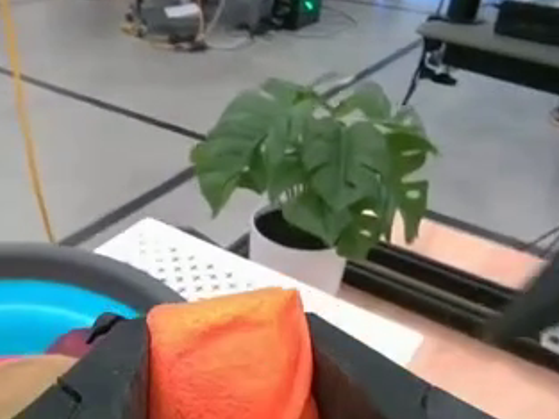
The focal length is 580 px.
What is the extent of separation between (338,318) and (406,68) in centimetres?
399.9

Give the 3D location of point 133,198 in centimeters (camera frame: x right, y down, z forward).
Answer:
(-62.4, -4.6, 239.8)

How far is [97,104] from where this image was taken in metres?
3.274

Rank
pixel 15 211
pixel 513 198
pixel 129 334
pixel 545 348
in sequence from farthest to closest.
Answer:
pixel 513 198, pixel 15 211, pixel 545 348, pixel 129 334

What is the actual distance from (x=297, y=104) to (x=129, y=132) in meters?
2.661

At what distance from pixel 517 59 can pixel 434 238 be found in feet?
1.296

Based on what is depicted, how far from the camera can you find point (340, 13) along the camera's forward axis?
538.4 cm

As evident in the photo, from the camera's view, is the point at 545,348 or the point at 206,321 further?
the point at 545,348

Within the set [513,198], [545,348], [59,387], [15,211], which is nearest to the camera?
[59,387]

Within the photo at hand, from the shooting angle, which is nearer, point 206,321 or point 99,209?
point 206,321

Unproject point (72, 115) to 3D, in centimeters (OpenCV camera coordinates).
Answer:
(-116.1, -53.4, 311.8)

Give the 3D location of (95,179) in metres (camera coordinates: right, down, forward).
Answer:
(-0.828, -0.138, 2.512)

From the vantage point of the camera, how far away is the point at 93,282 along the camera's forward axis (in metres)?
0.257

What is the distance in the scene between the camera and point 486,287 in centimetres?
62.0

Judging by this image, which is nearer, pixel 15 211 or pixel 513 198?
pixel 15 211

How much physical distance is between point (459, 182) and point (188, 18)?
2773 millimetres

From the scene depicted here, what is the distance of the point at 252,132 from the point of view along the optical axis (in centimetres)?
45.4

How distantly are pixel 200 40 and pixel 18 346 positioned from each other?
14.785 feet

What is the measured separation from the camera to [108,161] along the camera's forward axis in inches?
105.39

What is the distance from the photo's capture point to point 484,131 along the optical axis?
337.6 cm

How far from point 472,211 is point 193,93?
1.748 m

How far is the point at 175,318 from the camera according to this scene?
0.093m

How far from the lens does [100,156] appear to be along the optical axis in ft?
8.888
